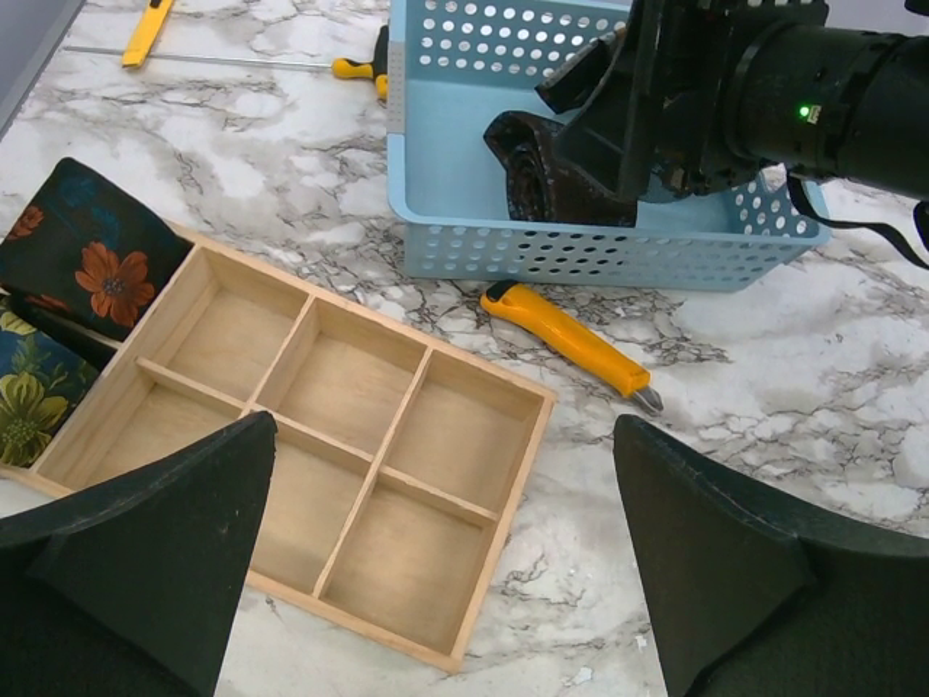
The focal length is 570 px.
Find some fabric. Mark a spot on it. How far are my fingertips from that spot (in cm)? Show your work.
Where the fingertips would meet: pixel (443, 428), depth ≈ 14.9 cm
Fabric: pixel (84, 253), depth ≈ 28.5 cm
Ahead = object depth - fingertip depth = 28.5 - 14.9 = 13.6 cm
Right of the fingertips ≈ -18.8 cm
Down from the fingertips ≈ -7.1 cm
Distance = sqrt(ahead^2 + right^2 + down^2) = sqrt(13.6^2 + (-18.8)^2 + (-7.1)^2) = 24.3 cm
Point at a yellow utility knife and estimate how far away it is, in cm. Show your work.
Location: (511, 301)
Edge pixels: (489, 288), (660, 395)
Apparent span = sqrt((660 - 489)^2 + (395 - 288)^2) = 202 px
True span ≈ 14.2 cm
Depth = focal length * true span / apparent span = 570 * 14.2 / 202 = 40.1 cm
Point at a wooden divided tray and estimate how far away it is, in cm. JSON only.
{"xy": [408, 436], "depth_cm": 36.3}
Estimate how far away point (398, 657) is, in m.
0.318
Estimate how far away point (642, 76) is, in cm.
25.3
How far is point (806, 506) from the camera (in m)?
0.088
